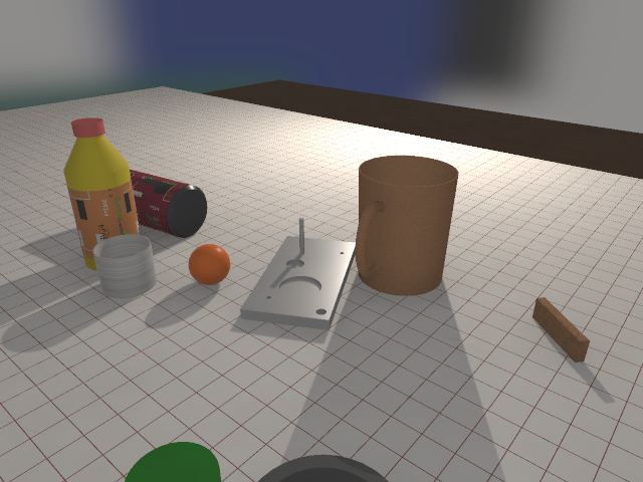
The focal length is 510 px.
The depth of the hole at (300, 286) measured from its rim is 0.3 cm.
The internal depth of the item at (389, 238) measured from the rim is 11.3 cm.
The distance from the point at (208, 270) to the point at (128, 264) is 7.7 cm.
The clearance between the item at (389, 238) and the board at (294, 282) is 0.9 cm.
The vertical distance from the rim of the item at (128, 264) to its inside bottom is 4.3 cm.
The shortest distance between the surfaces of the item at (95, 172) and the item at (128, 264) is 0.9 cm.
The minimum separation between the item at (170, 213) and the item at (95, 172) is 2.4 cm.
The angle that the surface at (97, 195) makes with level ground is 90°.
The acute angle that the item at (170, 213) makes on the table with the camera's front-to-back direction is 58°.
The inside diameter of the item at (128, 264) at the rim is 5.3 cm.
